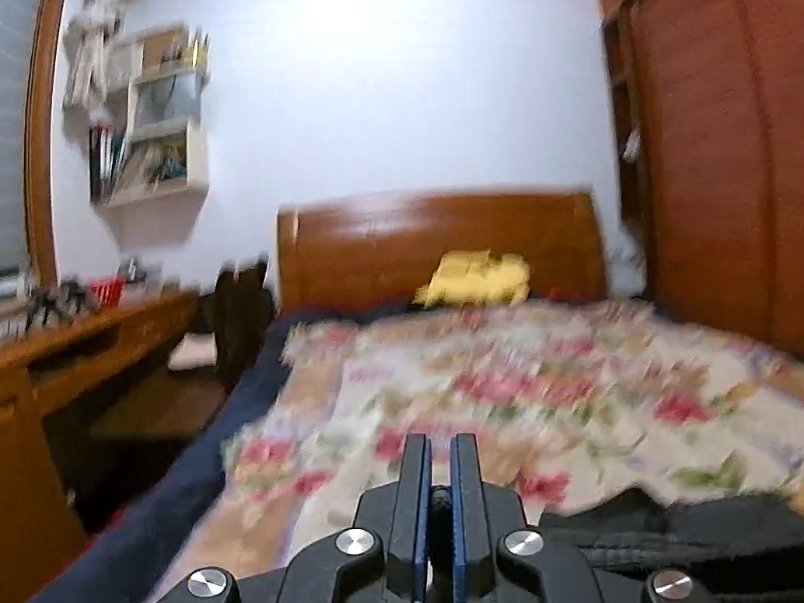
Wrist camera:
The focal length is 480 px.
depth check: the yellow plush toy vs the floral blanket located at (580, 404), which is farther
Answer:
the yellow plush toy
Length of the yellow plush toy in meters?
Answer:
~0.37 metres
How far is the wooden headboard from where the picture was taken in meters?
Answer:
~1.91 metres
